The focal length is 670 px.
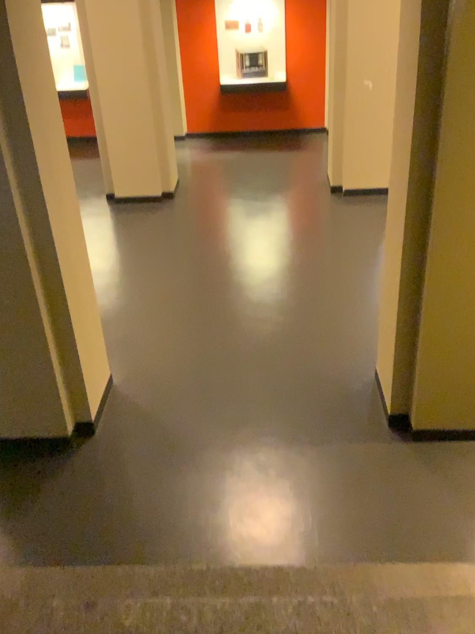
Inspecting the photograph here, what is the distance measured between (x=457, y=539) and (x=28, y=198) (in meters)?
2.88

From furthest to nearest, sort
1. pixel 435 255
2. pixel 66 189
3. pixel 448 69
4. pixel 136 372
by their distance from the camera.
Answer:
1. pixel 136 372
2. pixel 66 189
3. pixel 435 255
4. pixel 448 69

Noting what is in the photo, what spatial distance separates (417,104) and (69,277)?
7.14 ft

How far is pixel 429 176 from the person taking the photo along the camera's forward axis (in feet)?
11.5

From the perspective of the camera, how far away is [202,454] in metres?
4.22

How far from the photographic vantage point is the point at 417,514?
3.70 meters

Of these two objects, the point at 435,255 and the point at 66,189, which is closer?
the point at 435,255

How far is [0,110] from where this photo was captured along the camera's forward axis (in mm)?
3285

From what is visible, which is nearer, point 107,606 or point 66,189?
point 107,606

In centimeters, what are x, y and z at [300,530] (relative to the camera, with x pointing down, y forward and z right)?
(115, 364, 34)

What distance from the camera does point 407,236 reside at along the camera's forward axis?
3.66 meters

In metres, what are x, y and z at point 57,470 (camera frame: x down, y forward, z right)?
(0.94, 4.18, -1.11)

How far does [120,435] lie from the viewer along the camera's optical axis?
174 inches

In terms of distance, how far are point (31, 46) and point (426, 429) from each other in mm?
3059

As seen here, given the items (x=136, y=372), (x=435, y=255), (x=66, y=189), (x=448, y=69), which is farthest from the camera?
(x=136, y=372)

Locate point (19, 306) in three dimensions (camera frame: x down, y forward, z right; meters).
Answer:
(-0.06, 3.76, -1.21)

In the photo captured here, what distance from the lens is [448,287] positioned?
11.7 ft

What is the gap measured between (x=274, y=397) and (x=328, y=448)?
2.05 ft

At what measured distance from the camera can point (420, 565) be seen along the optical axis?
3.37m

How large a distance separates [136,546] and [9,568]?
2.14 feet

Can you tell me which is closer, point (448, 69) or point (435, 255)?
point (448, 69)

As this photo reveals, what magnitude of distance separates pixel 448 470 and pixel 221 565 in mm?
1473

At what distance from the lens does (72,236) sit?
4065 mm
